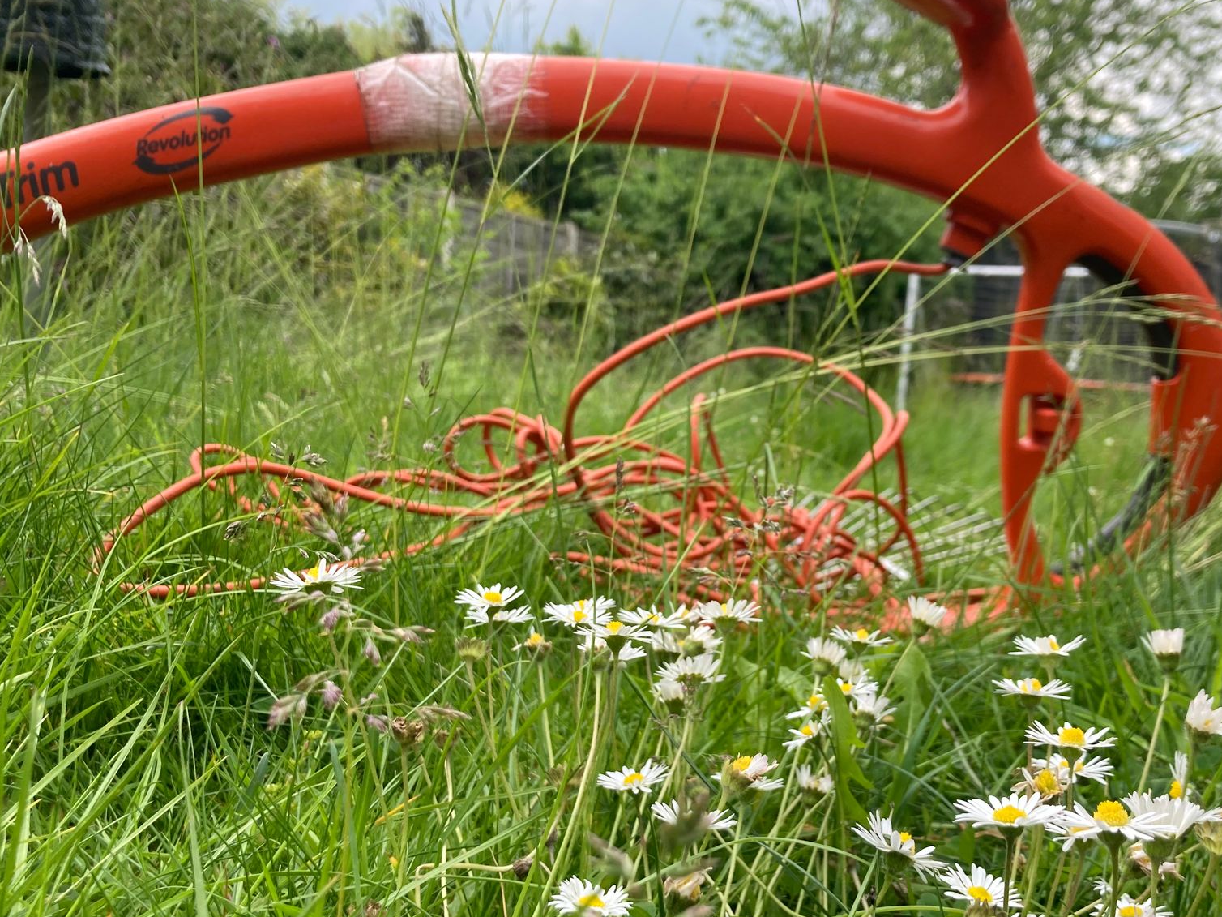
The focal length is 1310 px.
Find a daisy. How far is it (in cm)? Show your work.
Position in the image: (1104, 824)
Edges: (1047, 824), (1157, 824)
Size in the image = 1157 - 1047 = 110 px
True size ~ 2.2 cm
Depth = focal length * true size / size in the image = 1310 * 2.2 / 110 = 26.2 cm
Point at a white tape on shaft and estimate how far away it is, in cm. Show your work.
Position in the image: (444, 100)
Edges: (365, 107), (541, 92)
Size in the image = sqrt((541 - 365)**2 + (107 - 92)**2) = 177 px
True size ~ 7.3 cm
Depth = focal length * true size / size in the image = 1310 * 7.3 / 177 = 54.0 cm
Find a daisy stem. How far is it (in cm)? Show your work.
Position in the image: (1154, 733)
Edges: (1139, 790), (1167, 676)
Size in the image = sqrt((1167 - 1139)**2 + (790 - 676)**2) = 117 px
True size ~ 3.0 cm
Depth = focal length * true size / size in the image = 1310 * 3.0 / 117 = 33.6 cm
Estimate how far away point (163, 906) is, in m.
0.289
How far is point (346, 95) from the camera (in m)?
0.540
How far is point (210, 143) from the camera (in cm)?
52.8
